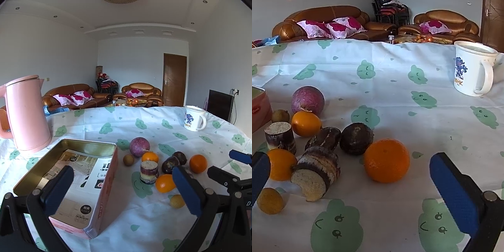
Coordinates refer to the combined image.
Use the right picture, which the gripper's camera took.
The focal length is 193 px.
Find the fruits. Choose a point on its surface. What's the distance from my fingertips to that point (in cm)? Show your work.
Where the fingertips would meet: at (351, 151), depth ≈ 12.9 cm
Fruits: at (335, 139), depth ≈ 21.0 cm
Forward = object depth − fingertip depth = 21.0 − 12.9 = 8.1 cm
Right of the fingertips ≈ -1.7 cm
Down from the fingertips ≈ 1.0 cm
Straight-line distance = √(forward² + right² + down²) = √(8.1² + (-1.7)² + 1.0²) = 8.3 cm
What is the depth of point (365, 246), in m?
0.124
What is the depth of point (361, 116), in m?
0.295
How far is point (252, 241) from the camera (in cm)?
12.0
